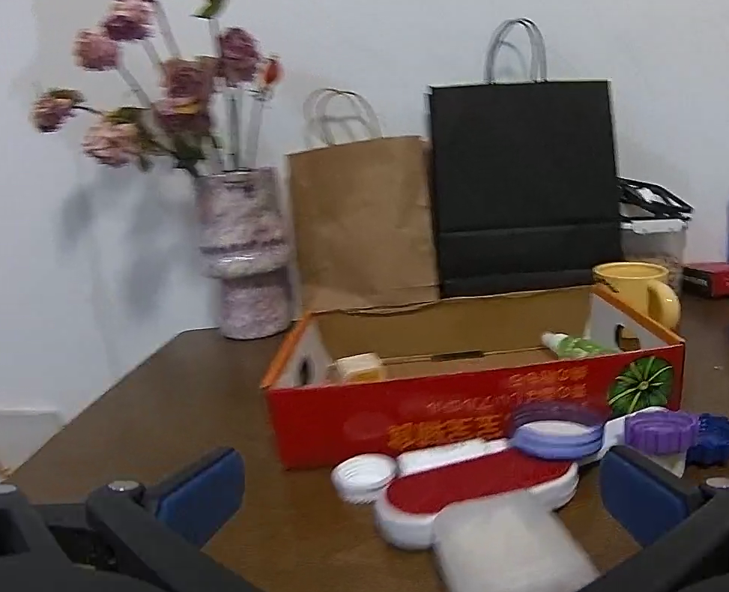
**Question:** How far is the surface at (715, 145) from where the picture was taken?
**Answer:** 759 mm

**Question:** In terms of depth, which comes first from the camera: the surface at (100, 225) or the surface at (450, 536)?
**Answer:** the surface at (450, 536)

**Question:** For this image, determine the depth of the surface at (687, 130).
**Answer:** 761 mm

